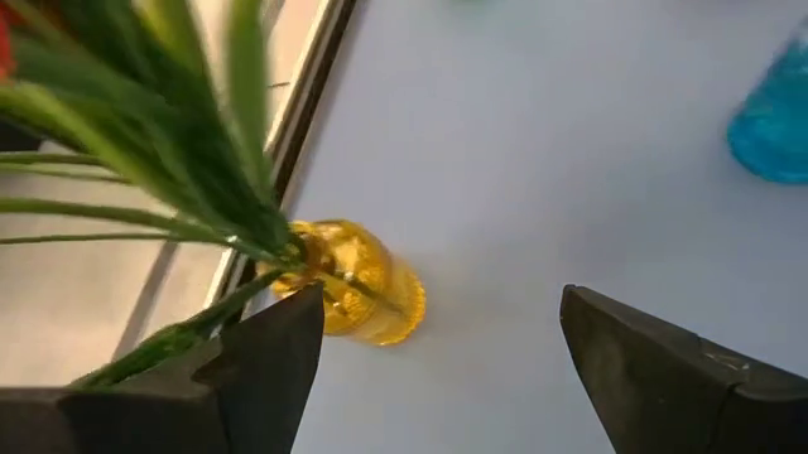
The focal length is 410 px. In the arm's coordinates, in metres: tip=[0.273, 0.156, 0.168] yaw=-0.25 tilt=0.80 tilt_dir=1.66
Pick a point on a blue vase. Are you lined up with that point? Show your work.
Blue vase: at (766, 134)
Going straight down, the gripper lands at: (512, 359)
Gap right in the picture ≈ 0.157 m
Gap up in the picture ≈ 0.114 m
Picture right, in the arm's axes = (cos(yaw), sin(yaw)) = (cos(-0.25), sin(-0.25)) = (0.969, -0.247)
Picture up, in the arm's axes = (-sin(yaw), cos(yaw)) = (0.247, 0.969)
Move = gap right × picture right + gap up × picture up = 0.157 × (0.969, -0.247) + 0.114 × (0.247, 0.969) = (0.180, 0.072) m
Target = tip + move = (0.273, 0.156) + (0.180, 0.072) = (0.453, 0.228) m
Length of the move = √(0.180² + 0.072²) = 0.194 m
Lined up (within 0.02 m)? 0.194 ≥ 0.02, so no
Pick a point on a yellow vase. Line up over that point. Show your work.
Yellow vase: at (374, 296)
Going straight down, the gripper lands at: (512, 359)
Gap right in the picture ≈ -0.057 m
Gap up in the picture ≈ 0.025 m
Picture right, in the arm's axes = (cos(yaw), sin(yaw)) = (cos(-0.25), sin(-0.25)) = (0.969, -0.247)
Picture up, in the arm's axes = (-sin(yaw), cos(yaw)) = (0.247, 0.969)
Move = gap right × picture right + gap up × picture up = -0.057 × (0.969, -0.247) + 0.025 × (0.247, 0.969) = (-0.049, 0.038) m
Target = tip + move = (0.273, 0.156) + (-0.049, 0.038) = (0.224, 0.194) m
Length of the move = √((-0.049)² + 0.038²) = 0.062 m
Lined up before the move (within 0.02 m)? 0.062 ≥ 0.02, so no
